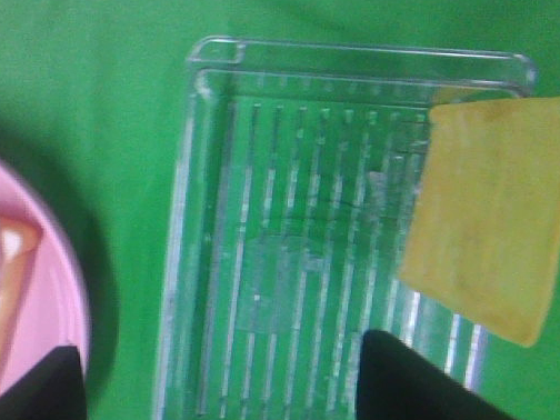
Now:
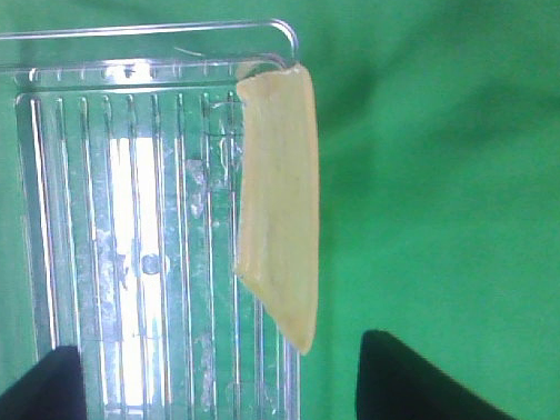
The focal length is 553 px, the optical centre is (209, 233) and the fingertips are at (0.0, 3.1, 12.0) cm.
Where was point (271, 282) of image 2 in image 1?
[460, 287]
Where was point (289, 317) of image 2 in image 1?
[495, 316]
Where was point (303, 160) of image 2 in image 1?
[543, 180]
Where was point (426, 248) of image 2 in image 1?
out of view
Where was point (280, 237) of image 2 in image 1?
[486, 245]
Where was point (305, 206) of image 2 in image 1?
[541, 220]
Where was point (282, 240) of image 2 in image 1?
[490, 248]
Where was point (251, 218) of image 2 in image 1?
[430, 229]
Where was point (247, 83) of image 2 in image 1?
[455, 108]
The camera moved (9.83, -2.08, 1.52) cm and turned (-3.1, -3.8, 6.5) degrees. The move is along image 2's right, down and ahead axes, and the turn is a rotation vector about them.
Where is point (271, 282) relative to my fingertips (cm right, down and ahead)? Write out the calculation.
Same point in image 1: (460, 287)
Lens distortion: small
Corrected for the turn = (460, 287) rotated by (3.1, 3.8, -6.5) degrees = (508, 227)
Shift in x = 508 - 271 = 237 px
Pixels from centre = 508 - 209 = 299 px
Depth = (focal length * move right - pixels from centre * move ahead) / shift = (553 * 9.83 - 299 * 1.52) / 237 = (5435.99 - 454.48) / 237 = 4981.51 / 237 = 21.0 cm
Right of the camera = (x - centre x) * depth / focal length = (271 - 209) * 21.0 / 553 = 2.4 cm
Down from the camera = (y - centre y) * depth / focal length = (282 - 233) * 21.0 / 553 = 1.9 cm
Offset = (right, down, depth) - fingertips = (2.4, 1.9, 21.0) - (0.0, 3.1, 12.0) = (2.4, -1.2, 9.0) cm
Between the fingers? no
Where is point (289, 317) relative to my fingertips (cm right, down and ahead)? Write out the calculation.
Same point in image 1: (495, 316)
Lens distortion: small
Corrected for the turn = (495, 316) rotated by (3.1, 3.8, -6.5) degrees = (548, 252)
Shift in x = 548 - 289 = 259 px
Pixels from centre = 548 - 209 = 339 px
Depth = (focal length * move right - pixels from centre * move ahead) / shift = (553 * 9.83 - 339 * 1.52) / 259 = (5435.99 - 515.28) / 259 = 4920.71 / 259 = 19.0 cm
Right of the camera = (x - centre x) * depth / focal length = (289 - 209) * 19.0 / 553 = 2.7 cm
Down from the camera = (y - centre y) * depth / focal length = (317 - 233) * 19.0 / 553 = 2.9 cm
Offset = (right, down, depth) - fingertips = (2.7, 2.9, 19.0) - (0.0, 3.1, 12.0) = (2.7, -0.2, 7.0) cm
Between the fingers? no
